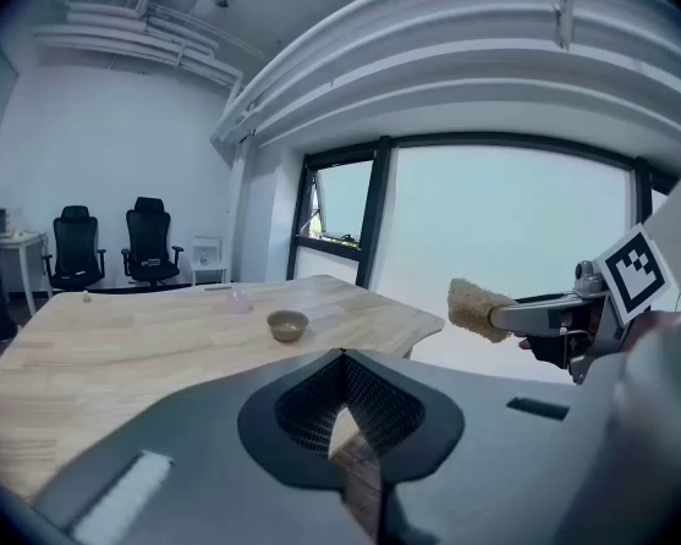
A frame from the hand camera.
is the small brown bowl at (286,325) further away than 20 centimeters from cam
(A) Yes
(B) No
A
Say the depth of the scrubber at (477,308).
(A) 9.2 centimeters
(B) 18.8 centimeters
B
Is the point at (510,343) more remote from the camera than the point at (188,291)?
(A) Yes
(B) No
A
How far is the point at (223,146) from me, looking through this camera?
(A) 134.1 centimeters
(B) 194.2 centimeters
B
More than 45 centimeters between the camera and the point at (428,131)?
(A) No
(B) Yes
B
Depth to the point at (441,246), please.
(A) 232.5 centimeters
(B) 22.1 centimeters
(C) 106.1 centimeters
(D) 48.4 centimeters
C
